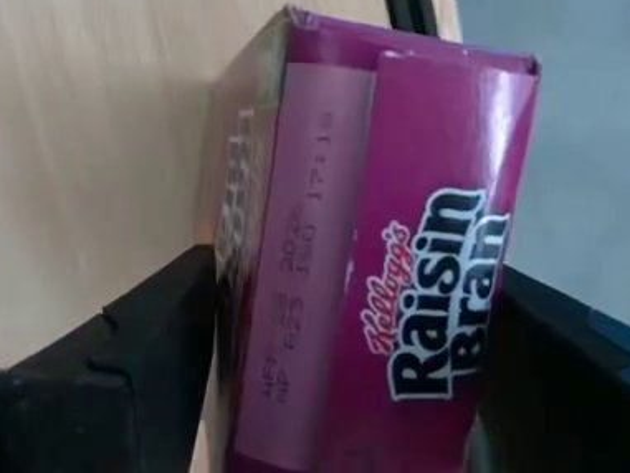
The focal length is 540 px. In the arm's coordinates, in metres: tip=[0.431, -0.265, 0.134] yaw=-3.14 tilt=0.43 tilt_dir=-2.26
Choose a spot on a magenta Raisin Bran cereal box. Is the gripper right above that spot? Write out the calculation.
Magenta Raisin Bran cereal box: at (412, 209)
Going straight down, the gripper lands at: (337, 267)
Gap right in the image ≈ -0.003 m
Gap up in the image ≈ 0.015 m
Image right, in the arm's axes = (cos(yaw), sin(yaw)) = (cos(-3.14), sin(-3.14)) = (-1.000, -0.002)
Image up, in the arm's axes = (-sin(yaw), cos(yaw)) = (0.002, -1.000)
Move = gap right * image right + gap up * image up = -0.003 * (-1.000, -0.002) + 0.015 * (0.002, -1.000) = (0.003, -0.015) m
Target = tip + move = (0.431, -0.265) + (0.003, -0.015) = (0.434, -0.280) m
Distance to move = sqrt(0.003^2 + (-0.015)^2) = 0.015 m
Lined up (within 0.02 m)? 0.015 < 0.02, so yes
